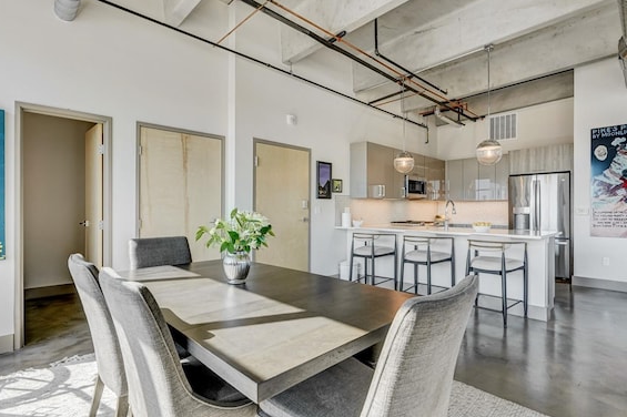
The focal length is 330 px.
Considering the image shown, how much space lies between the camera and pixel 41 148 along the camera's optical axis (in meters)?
4.75

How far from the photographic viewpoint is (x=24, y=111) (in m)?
3.05

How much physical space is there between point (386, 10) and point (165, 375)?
11.6 feet

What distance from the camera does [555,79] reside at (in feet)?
18.6

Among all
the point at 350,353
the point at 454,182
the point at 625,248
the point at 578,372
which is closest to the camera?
the point at 350,353

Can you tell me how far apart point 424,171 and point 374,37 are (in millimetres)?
3429

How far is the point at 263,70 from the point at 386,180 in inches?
111

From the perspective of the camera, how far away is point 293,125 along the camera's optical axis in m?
5.01

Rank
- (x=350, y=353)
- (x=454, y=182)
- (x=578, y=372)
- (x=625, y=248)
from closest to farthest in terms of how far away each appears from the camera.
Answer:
1. (x=350, y=353)
2. (x=578, y=372)
3. (x=625, y=248)
4. (x=454, y=182)

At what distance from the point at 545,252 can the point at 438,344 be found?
133 inches

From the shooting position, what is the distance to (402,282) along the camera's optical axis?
4483 millimetres

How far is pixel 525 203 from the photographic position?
232 inches

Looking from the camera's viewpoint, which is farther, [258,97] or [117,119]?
[258,97]

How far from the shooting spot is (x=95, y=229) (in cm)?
384

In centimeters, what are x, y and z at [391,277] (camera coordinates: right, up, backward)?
(118, -105, -498)

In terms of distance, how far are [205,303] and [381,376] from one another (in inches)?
39.3

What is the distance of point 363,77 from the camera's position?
18.6 feet

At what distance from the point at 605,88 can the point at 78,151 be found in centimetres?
785

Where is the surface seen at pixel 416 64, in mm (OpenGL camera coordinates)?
(1468, 2036, -4668)

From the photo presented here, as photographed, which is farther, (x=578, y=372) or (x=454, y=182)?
(x=454, y=182)

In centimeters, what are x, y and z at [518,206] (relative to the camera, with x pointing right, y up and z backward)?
(379, 3, -600)

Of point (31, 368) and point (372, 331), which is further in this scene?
point (31, 368)

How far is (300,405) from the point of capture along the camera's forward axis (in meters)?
1.19
